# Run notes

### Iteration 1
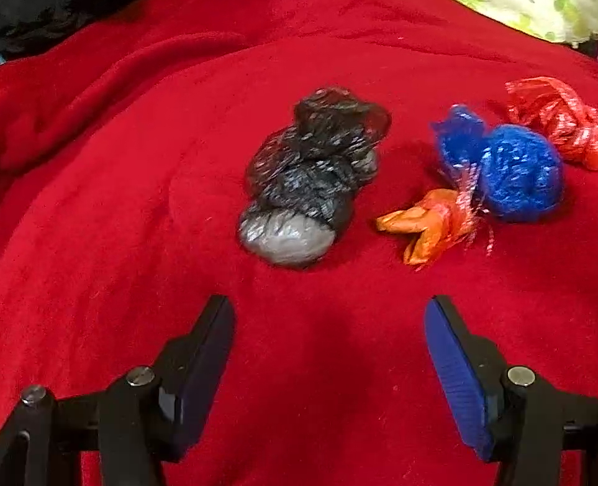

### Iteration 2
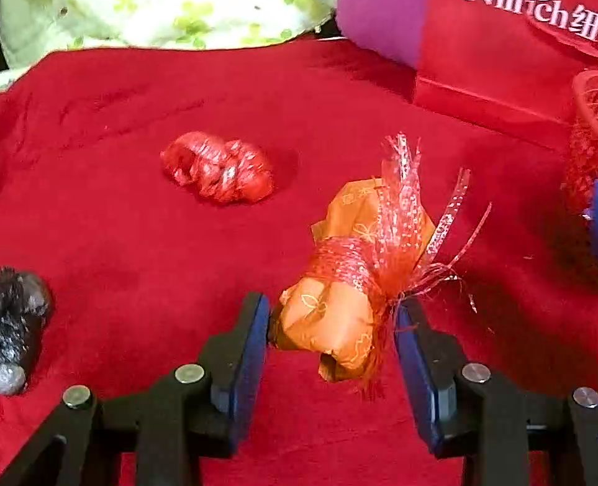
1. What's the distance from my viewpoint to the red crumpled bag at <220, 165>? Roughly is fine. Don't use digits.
three hundred fifty-three millimetres
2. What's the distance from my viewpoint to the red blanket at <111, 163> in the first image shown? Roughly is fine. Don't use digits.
two hundred eighty-seven millimetres
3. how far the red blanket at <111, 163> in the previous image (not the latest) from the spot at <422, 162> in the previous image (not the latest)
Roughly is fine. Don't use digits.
two hundred fifty-six millimetres
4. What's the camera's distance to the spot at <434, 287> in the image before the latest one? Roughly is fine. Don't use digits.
two hundred seventeen millimetres
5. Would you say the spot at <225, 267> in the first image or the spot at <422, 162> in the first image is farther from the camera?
the spot at <422, 162> in the first image
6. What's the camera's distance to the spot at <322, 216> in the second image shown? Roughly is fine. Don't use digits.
three hundred fifty-five millimetres
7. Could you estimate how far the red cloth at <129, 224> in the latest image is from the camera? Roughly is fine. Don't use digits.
three hundred seventy-three millimetres
